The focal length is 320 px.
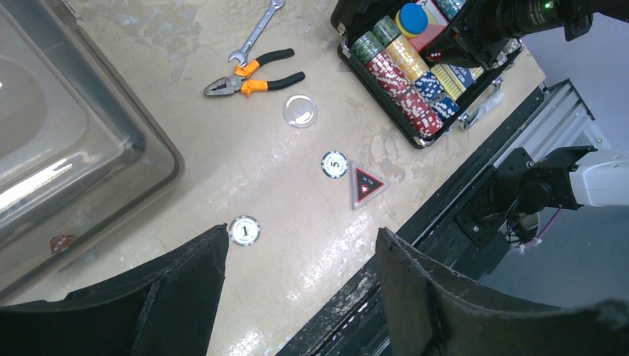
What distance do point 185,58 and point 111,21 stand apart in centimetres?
9.8

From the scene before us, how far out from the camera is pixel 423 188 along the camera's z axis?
1.683 feet

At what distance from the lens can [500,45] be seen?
430 millimetres

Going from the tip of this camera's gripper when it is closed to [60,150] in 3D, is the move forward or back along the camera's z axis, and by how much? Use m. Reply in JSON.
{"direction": "forward", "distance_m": 0.048}

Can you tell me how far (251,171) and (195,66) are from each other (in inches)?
6.33

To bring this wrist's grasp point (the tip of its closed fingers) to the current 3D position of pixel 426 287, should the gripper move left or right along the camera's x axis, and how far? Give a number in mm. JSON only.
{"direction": "right", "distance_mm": 35}

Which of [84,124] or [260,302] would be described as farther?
[260,302]

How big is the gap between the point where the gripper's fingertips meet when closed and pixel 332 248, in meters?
0.318

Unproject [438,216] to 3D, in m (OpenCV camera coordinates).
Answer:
(0.192, 0.057, 0.515)

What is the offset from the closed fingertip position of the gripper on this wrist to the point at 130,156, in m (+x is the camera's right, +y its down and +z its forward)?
(-0.124, -0.042, 0.073)

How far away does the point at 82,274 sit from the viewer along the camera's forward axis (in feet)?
1.196

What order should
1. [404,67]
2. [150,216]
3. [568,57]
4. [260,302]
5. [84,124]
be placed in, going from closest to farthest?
[84,124] < [150,216] < [260,302] < [404,67] < [568,57]

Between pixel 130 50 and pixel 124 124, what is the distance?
25.5 cm

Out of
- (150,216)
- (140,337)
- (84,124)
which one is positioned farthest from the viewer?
(150,216)

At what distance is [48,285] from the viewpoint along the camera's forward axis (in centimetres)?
35.4

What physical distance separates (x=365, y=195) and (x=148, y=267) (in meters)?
0.395

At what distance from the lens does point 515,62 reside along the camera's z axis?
597 millimetres

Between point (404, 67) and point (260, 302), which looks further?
point (404, 67)

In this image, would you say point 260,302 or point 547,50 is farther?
point 547,50

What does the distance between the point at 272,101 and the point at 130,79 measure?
18.3 cm

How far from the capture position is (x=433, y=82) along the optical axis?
1.584ft

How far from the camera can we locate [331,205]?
1.522 feet

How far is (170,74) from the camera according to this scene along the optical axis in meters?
0.418

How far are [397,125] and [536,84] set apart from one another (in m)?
0.334

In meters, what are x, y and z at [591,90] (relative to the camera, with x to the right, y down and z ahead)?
(0.530, -0.175, 0.614)

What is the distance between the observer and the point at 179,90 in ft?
1.376

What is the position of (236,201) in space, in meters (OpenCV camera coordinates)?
(-0.110, 0.027, 0.425)
